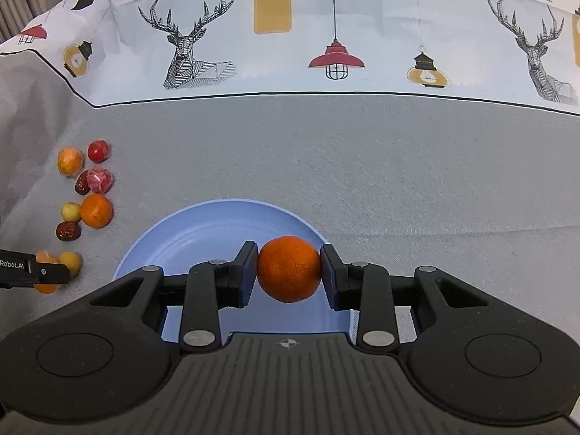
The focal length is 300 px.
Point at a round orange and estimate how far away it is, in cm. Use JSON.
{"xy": [288, 263], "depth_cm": 13.1}
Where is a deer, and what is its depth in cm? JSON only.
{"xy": [187, 72], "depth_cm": 45.2}
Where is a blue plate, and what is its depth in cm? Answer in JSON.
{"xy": [202, 232], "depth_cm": 26.5}
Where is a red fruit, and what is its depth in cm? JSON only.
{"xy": [99, 151], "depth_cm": 33.9}
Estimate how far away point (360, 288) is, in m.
0.09
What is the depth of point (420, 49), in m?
0.41
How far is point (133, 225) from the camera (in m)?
0.29
